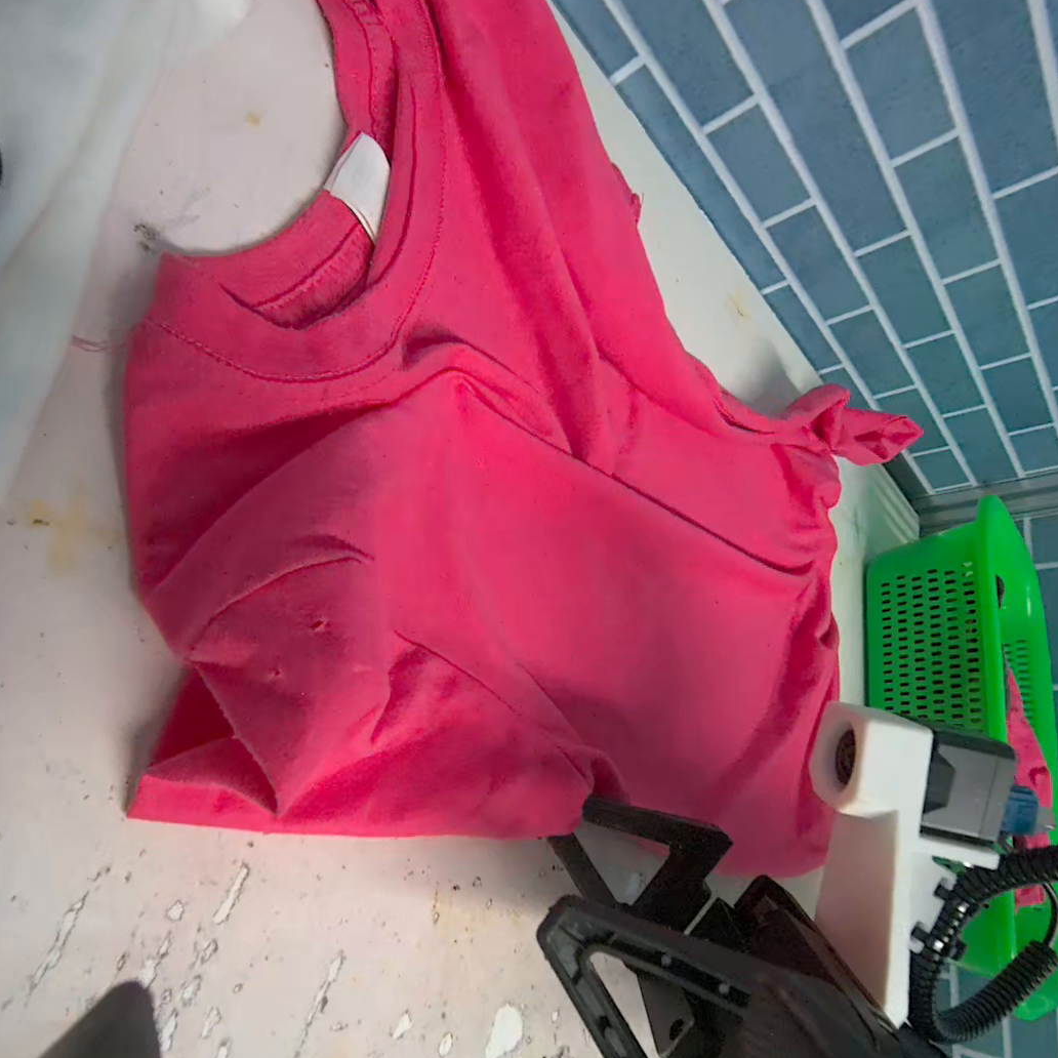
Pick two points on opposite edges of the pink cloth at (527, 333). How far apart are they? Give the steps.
Physical span ~ 31.7 cm
Opposite edges: (486, 835), (553, 18)
Span in the image = sqrt((553 - 486)**2 + (835 - 18)**2) = 820 px
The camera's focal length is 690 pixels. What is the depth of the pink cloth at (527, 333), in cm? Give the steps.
Distance from the camera = focal length * physical span / span in the image = 690 * 31.7 / 820 = 26.7 cm
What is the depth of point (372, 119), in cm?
26.1
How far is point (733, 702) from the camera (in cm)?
41.0
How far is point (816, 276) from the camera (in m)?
0.54
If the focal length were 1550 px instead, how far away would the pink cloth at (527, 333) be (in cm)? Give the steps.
Distance from the camera = focal length * physical span / span in the image = 1550 * 31.7 / 820 = 59.9 cm
